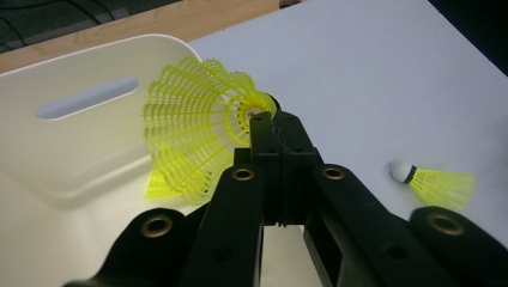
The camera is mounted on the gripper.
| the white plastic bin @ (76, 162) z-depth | 27.2 cm |
